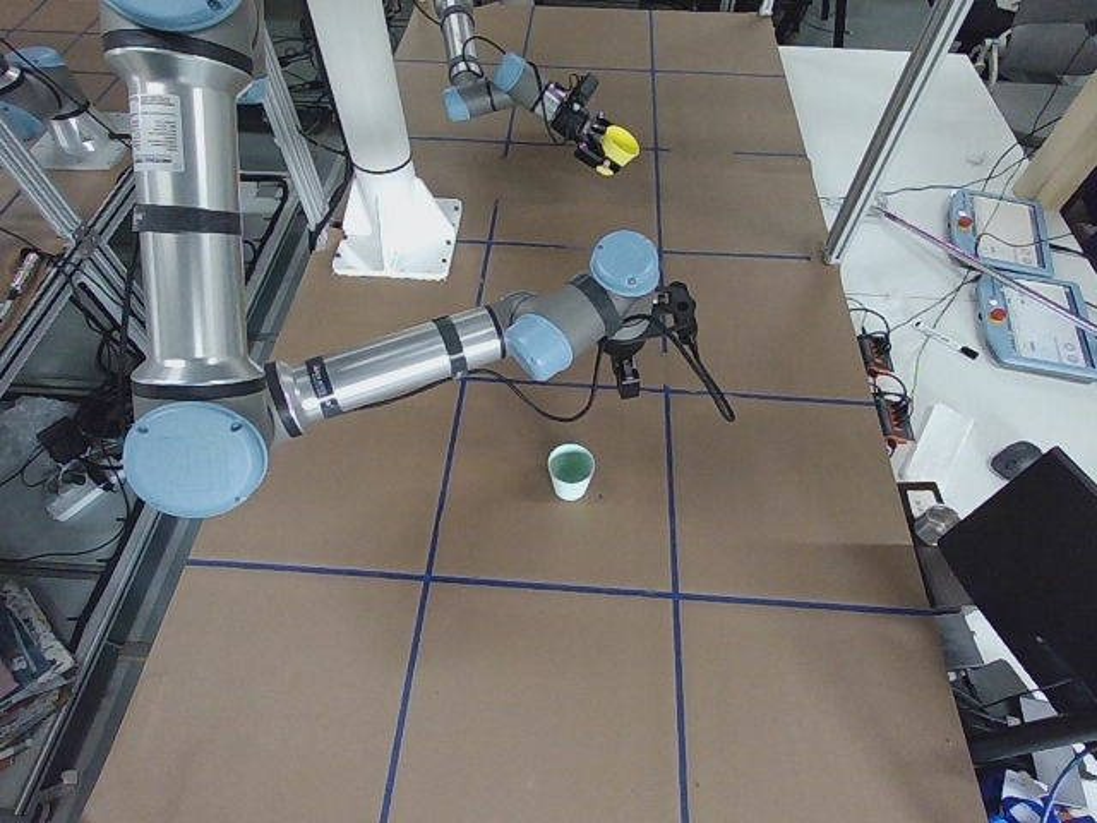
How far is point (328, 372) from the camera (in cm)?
75.6
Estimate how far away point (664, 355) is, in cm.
129.3
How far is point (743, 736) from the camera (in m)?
0.893
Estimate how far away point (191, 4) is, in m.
0.502
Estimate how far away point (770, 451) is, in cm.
115.9
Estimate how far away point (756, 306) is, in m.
1.371
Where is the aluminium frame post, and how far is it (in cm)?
(943, 30), 101.5 cm
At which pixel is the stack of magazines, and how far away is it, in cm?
(36, 669), 151.8 cm
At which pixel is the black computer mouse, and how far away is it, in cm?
(1010, 458), 123.2 cm
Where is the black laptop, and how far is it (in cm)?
(1027, 561), 83.0 cm
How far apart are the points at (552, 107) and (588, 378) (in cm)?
58.2
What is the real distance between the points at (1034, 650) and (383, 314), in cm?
125.2
